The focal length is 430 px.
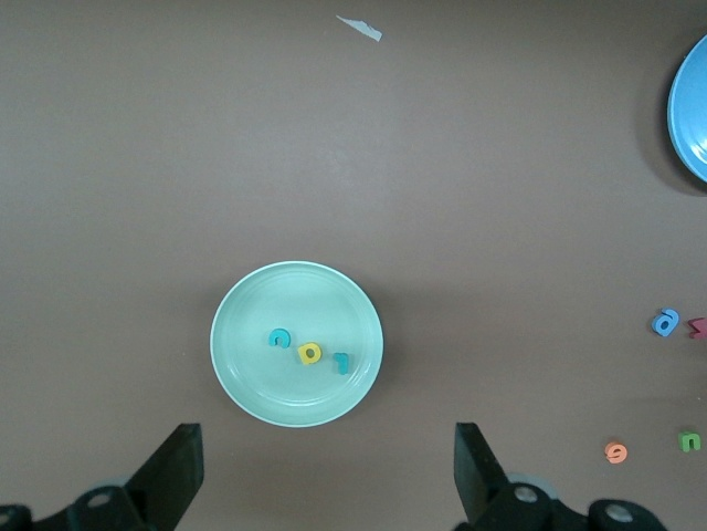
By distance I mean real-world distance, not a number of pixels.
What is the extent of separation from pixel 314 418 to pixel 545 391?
0.955 feet

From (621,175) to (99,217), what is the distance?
61.6cm

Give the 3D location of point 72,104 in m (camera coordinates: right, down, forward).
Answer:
(-0.319, -0.185, 0.475)

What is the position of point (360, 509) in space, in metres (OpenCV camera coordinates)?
(0.005, 0.308, 0.548)

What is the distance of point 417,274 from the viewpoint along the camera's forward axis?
51.4cm

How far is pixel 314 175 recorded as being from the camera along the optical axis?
49.5cm

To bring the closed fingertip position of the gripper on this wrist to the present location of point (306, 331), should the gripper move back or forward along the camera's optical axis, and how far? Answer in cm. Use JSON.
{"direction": "forward", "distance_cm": 34.7}

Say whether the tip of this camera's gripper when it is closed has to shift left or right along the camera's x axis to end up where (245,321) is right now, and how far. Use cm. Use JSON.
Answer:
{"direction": "left", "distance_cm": 12.1}

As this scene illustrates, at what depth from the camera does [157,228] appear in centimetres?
49.5

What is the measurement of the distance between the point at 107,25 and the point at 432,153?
0.386 meters

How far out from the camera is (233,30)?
1.548ft

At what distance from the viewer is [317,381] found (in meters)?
0.518

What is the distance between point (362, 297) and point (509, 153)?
0.790 feet

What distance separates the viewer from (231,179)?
0.492 m

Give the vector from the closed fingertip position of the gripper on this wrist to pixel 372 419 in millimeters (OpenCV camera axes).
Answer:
(30, 124, 370)

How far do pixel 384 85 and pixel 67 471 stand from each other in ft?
1.983

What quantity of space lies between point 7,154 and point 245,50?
11.55 inches

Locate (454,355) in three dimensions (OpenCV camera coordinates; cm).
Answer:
(12.0, 10.5, 52.8)

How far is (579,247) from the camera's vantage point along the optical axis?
51.7 cm

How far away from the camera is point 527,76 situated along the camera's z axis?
491mm

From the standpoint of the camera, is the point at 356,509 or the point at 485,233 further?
the point at 356,509

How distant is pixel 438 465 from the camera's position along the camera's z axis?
545 millimetres

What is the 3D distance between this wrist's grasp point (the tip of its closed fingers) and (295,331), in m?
0.353
